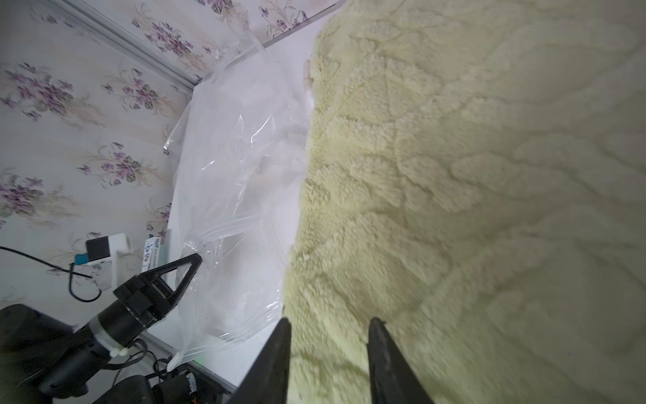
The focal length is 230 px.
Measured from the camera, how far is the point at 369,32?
21.5 cm

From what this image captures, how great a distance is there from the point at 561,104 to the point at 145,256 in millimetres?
812

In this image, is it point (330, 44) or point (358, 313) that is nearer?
point (358, 313)

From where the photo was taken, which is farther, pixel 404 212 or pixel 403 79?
pixel 403 79

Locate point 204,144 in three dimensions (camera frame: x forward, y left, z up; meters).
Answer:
(0.619, 0.328, 0.144)

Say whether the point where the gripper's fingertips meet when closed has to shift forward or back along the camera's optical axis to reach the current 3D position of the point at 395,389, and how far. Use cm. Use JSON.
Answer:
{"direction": "back", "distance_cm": 3.5}

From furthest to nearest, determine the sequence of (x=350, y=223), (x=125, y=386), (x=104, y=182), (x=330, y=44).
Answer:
1. (x=104, y=182)
2. (x=125, y=386)
3. (x=330, y=44)
4. (x=350, y=223)

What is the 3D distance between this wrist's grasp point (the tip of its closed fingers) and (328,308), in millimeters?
49

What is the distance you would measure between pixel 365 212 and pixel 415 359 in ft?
0.269

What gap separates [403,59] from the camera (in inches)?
7.53

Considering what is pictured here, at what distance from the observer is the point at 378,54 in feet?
0.666

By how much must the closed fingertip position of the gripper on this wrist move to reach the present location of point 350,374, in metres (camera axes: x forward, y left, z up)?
(0.031, -0.014, -0.039)

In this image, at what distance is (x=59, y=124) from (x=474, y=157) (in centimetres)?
84.4

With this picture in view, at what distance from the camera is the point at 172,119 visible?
75.2cm

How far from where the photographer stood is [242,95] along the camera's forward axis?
0.569m

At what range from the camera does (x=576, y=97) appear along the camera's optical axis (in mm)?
132

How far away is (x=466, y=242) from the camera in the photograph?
0.131 m

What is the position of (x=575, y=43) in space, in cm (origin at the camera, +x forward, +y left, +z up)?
(14.0, -15.6, 9.1)

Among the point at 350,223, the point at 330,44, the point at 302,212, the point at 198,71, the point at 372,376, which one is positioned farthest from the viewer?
the point at 198,71

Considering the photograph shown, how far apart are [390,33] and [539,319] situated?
0.722 ft

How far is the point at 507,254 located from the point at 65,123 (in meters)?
0.869

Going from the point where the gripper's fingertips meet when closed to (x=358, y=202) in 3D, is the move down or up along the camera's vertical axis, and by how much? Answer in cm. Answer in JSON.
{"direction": "up", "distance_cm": 5.0}

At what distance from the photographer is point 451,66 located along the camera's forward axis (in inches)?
6.82

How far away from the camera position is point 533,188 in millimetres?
128

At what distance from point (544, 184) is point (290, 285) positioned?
0.538ft

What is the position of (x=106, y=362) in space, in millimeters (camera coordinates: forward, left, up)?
(307, 296, -204)

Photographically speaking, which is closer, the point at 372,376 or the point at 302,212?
the point at 372,376
